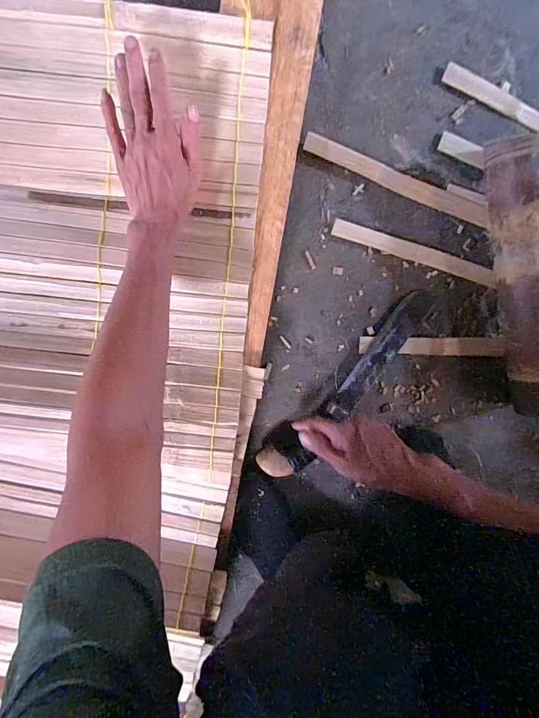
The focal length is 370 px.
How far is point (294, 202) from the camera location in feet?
1.584

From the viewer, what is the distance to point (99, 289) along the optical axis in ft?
1.417

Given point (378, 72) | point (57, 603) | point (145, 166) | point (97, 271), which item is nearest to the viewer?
point (57, 603)

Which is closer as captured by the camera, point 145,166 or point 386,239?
point 145,166

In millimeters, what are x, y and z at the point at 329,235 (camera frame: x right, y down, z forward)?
(80, -164, 495)

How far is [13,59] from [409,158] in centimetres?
48.4

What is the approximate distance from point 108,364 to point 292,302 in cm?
27.3

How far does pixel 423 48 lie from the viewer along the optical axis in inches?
18.98

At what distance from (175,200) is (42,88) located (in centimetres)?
20.9

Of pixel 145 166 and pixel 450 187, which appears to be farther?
pixel 450 187

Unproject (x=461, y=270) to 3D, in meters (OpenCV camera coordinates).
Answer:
(0.262, -0.121, 0.515)

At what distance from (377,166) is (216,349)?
1.033ft

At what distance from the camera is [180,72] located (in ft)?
1.354

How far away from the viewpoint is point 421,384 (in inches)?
21.12

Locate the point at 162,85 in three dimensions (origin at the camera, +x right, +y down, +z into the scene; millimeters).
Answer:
(-107, -274, 369)

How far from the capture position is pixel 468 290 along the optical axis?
518mm

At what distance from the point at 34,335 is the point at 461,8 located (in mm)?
668

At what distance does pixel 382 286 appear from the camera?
1.676 ft

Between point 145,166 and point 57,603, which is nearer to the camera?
point 57,603

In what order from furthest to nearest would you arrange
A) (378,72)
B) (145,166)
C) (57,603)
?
(378,72) → (145,166) → (57,603)

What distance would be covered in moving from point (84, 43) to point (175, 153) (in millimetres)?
167

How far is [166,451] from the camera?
0.413m

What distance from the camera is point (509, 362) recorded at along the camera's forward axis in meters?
0.517
